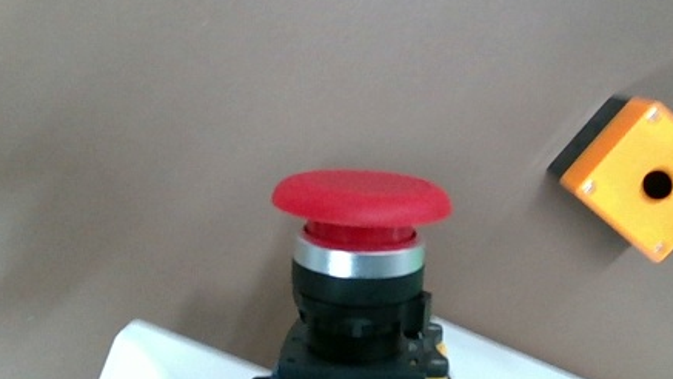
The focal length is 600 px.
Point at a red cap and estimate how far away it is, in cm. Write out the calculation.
Position in the image: (356, 210)
Edge pixels: (282, 210), (450, 210)
Size in pixels = 450 - 282 = 168 px
Actual size ~ 3.7 cm
Distance = focal length * actual size / size in pixels = 600 * 3.7 / 168 = 13.2 cm
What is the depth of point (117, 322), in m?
0.447
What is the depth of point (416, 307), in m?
0.131
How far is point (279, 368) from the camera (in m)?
0.126
